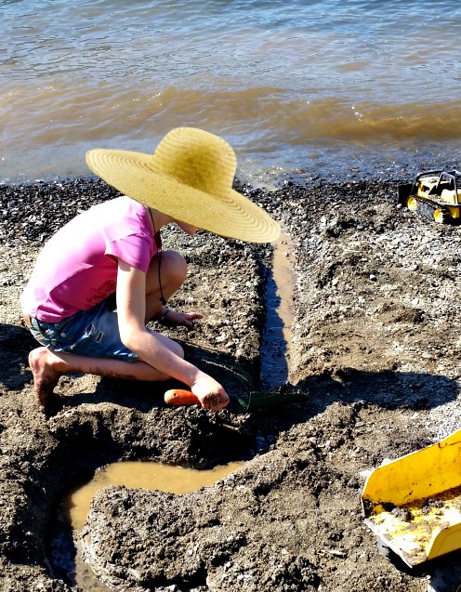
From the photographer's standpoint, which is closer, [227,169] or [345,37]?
[227,169]

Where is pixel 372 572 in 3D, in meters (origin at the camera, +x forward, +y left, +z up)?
(3.23, -0.58, -1.12)

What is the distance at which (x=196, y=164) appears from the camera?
3681mm

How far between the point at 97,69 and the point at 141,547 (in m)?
8.07

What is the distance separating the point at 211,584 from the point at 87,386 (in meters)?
1.48

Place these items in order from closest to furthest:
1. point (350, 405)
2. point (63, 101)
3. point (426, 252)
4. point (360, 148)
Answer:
point (350, 405) → point (426, 252) → point (360, 148) → point (63, 101)

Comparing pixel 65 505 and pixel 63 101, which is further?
pixel 63 101

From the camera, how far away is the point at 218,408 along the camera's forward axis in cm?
373

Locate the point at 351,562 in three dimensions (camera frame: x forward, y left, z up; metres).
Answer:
(3.28, -0.50, -1.10)

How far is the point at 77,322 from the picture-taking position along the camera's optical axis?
4.06 meters

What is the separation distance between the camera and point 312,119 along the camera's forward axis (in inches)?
341

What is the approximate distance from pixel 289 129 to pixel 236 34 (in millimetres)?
3396

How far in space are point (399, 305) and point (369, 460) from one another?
1478 millimetres

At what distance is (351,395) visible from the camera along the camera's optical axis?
4273mm

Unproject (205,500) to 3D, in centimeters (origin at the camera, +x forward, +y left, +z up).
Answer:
(361, 11, -92)

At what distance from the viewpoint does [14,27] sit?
11812 mm

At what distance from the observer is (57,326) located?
4.05 meters

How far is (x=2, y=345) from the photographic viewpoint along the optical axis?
15.7 ft

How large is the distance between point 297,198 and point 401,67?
13.5ft

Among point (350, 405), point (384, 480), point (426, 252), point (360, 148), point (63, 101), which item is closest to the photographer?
point (384, 480)

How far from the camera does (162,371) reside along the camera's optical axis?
3823 millimetres

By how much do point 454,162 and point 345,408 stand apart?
432 cm

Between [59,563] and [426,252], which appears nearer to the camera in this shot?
[59,563]
